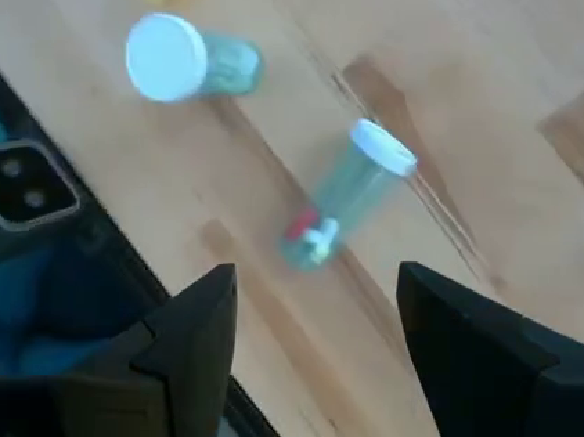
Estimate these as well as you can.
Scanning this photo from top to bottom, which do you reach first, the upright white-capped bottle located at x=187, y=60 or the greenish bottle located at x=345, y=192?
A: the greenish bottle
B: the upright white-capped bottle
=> B
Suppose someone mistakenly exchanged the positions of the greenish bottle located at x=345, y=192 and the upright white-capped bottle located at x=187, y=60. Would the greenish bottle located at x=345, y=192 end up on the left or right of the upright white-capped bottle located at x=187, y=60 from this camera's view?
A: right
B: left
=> B
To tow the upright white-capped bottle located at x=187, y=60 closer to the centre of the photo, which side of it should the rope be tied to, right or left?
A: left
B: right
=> B
